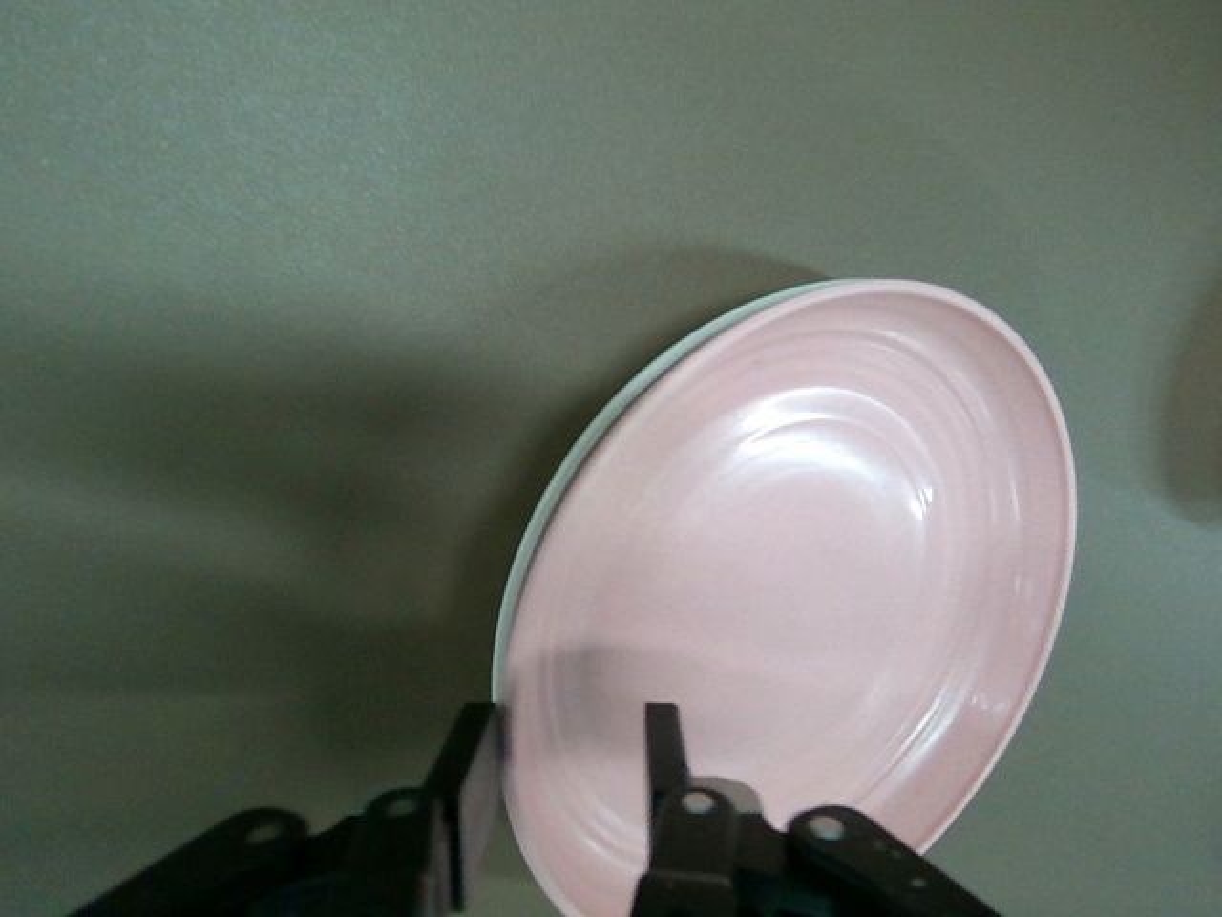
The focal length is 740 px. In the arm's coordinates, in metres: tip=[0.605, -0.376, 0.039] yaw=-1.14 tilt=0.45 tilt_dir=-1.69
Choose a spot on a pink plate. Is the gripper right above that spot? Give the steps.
Pink plate: at (804, 539)
Where the gripper would land: (556, 720)
Offset right in the picture ≈ 0.071 m
Offset up in the picture ≈ 0.031 m
Picture right, in the arm's axes = (cos(yaw), sin(yaw)) = (cos(-1.14), sin(-1.14)) = (0.418, -0.909)
Picture up, in the arm's axes = (-sin(yaw), cos(yaw)) = (0.909, 0.418)
Move = offset right × picture right + offset up × picture up = 0.071 × (0.418, -0.909) + 0.031 × (0.909, 0.418) = (0.058, -0.052) m
Target = tip + move = (0.605, -0.376) + (0.058, -0.052) = (0.663, -0.428) m
Length of the move = √(0.058² + (-0.052)²) = 0.078 m
Lined up (within 0.02 m)? 0.078 ≥ 0.02, so no
